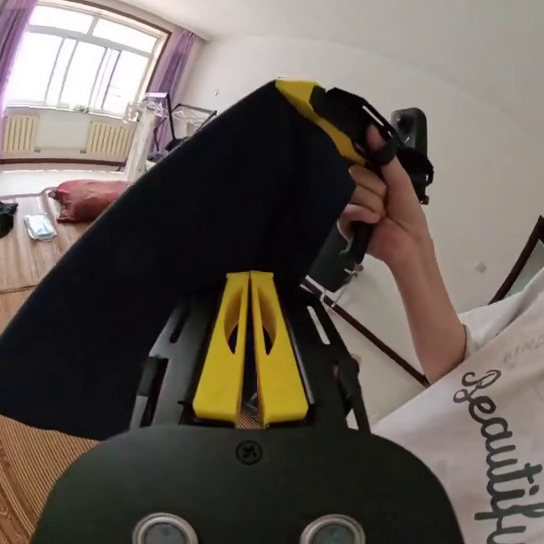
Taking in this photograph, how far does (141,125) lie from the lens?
297.4 cm

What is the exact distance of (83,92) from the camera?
261.8 cm

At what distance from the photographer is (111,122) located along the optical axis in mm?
3321

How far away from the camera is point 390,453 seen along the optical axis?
0.046m

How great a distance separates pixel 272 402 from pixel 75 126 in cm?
522.3

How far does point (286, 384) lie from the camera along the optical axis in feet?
0.232

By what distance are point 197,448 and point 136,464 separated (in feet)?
0.052

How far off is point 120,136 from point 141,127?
115.7 cm

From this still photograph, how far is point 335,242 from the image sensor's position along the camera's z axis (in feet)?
8.366

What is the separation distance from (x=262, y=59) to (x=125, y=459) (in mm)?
4598

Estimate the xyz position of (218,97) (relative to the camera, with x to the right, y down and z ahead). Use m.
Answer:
(-0.915, -3.227, 3.592)

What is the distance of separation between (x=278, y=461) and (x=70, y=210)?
185.9 cm

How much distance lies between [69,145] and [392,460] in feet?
17.185

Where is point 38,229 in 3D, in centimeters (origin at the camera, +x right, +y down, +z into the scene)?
(-145.9, -27.4, 101.0)

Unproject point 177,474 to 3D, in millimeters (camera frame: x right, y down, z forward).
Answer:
(-20, 46, 38)

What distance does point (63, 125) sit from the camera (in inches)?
103.84

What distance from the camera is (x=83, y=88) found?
2.564 m

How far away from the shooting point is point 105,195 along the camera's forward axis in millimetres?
1402
